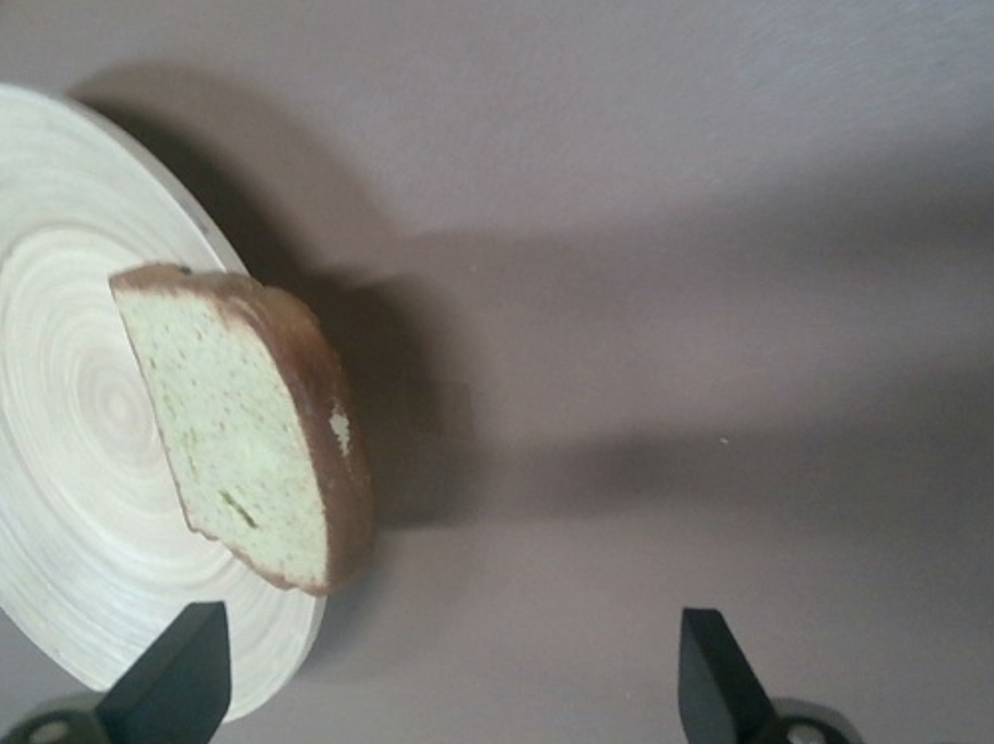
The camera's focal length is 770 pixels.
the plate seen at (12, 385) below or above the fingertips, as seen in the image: Above
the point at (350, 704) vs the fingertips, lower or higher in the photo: Lower
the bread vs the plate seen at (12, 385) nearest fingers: The bread
